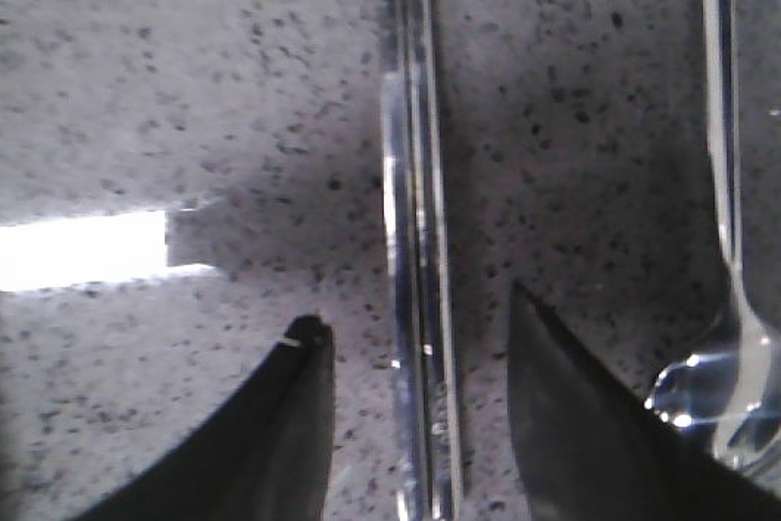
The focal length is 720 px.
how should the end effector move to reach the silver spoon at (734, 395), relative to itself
6.7 centimeters right; 3.1 centimeters down; 3.5 centimeters forward
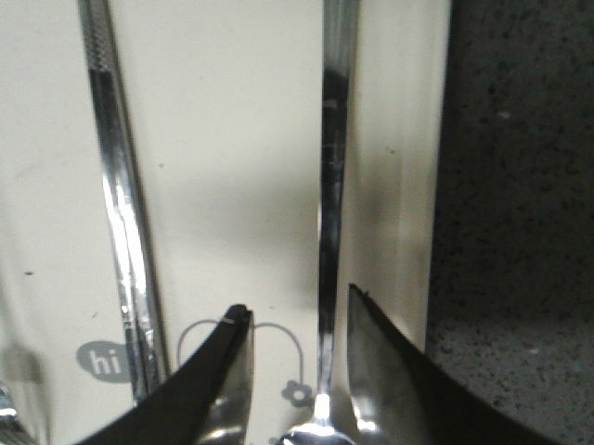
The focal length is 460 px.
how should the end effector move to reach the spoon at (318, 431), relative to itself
0.6 centimeters right; 6.2 centimeters down; 3.0 centimeters forward
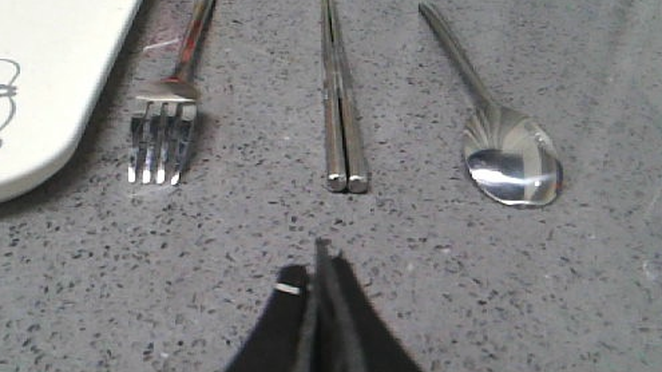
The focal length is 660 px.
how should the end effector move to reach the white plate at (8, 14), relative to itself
15.2 centimeters left; 1.1 centimeters up; 22.9 centimeters forward
